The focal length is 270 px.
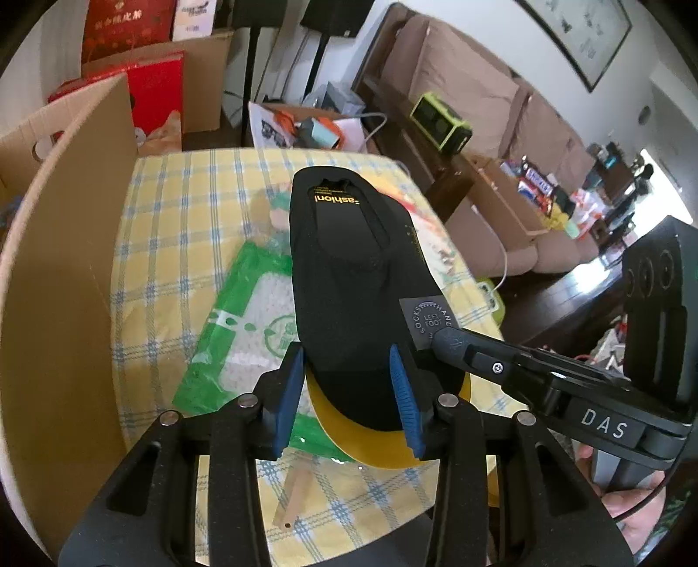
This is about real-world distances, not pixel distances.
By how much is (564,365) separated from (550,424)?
28 millimetres

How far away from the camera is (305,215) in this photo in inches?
6.77

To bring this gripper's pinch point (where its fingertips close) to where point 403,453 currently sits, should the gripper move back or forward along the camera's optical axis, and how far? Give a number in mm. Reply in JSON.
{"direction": "back", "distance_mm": 26}

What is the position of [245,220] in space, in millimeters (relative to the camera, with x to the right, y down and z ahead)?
(-92, -55, 228)

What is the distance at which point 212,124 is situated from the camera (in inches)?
21.43

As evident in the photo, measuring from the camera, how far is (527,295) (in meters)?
1.375

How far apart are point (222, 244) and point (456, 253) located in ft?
0.822

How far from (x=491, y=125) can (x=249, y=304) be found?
1102mm

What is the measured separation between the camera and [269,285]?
0.192 m

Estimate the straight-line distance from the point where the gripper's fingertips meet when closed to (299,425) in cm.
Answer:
5.8

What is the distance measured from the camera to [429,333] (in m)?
0.143

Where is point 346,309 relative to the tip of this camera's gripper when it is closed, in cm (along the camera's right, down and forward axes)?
(0.0, -2.0, 0.5)

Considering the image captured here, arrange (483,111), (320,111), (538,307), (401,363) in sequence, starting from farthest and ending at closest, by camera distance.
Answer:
1. (538,307)
2. (483,111)
3. (320,111)
4. (401,363)

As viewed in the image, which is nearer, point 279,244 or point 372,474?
point 372,474

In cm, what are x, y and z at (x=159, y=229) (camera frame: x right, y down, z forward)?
(-16.6, -4.5, 19.3)

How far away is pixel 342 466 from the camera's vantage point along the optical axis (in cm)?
14.8

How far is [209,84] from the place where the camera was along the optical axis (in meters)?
0.438

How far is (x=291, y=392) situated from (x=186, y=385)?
102 mm

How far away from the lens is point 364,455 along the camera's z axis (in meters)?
0.102

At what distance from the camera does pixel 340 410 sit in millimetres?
110

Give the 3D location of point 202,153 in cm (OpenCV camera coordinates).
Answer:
(-16.8, -14.8, 25.5)

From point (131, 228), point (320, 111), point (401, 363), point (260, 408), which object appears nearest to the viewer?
point (260, 408)

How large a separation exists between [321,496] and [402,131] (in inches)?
28.25

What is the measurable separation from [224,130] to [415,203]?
56.5 cm

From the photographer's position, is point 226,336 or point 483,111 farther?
point 483,111

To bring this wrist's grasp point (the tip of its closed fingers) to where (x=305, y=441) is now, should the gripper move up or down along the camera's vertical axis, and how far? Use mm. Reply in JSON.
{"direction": "down", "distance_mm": 61}
